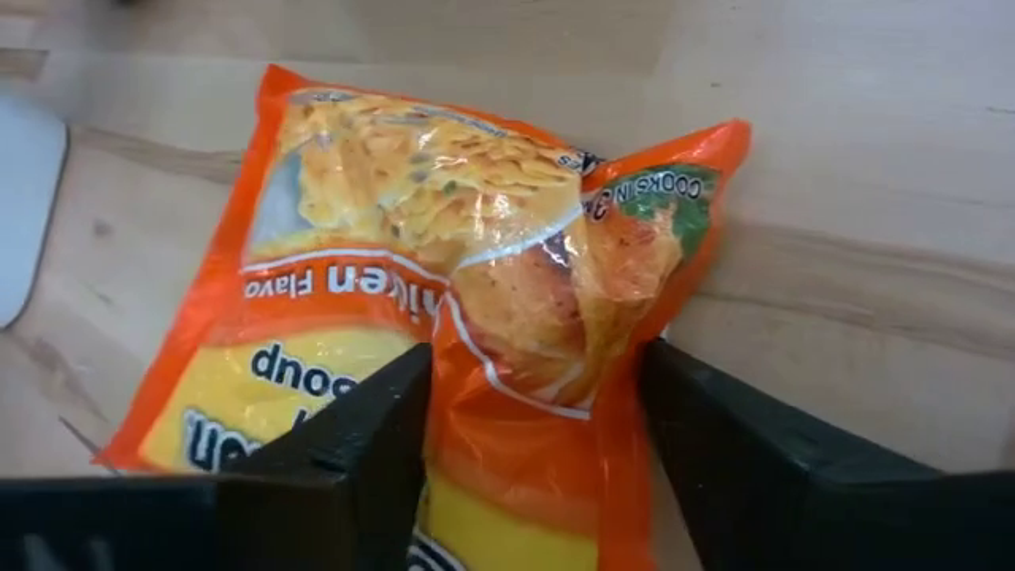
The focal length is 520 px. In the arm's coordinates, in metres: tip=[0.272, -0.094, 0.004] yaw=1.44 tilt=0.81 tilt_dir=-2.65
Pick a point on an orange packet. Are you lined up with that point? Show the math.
Orange packet: pixel (460, 302)
Where the gripper would land if lowered vertically: (557, 376)
Offset right in the image: about -0.006 m
Offset up in the image: about 0.011 m
Image right, in the arm's axes = (cos(yaw), sin(yaw)) = (cos(1.44), sin(1.44)) = (0.130, 0.991)
Image up, in the arm's axes = (-sin(yaw), cos(yaw)) = (-0.991, 0.130)
Move = offset right * image right + offset up * image up = -0.006 * (0.130, 0.991) + 0.011 * (-0.991, 0.130) = (-0.012, -0.005) m
Goal = tip + move = (0.272, -0.094) + (-0.012, -0.005) = (0.260, -0.099) m
Distance to move = sqrt((-0.012)^2 + (-0.005)^2) = 0.013 m
Lined up (within 0.02 m)? 0.013 < 0.02, so yes
